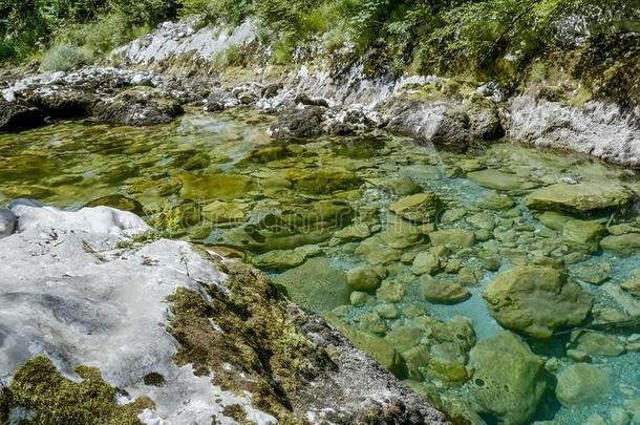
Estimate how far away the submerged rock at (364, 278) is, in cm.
369.5
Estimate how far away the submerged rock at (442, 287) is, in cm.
347.5
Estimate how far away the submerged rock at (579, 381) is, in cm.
255.1
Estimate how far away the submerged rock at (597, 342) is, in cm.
283.6
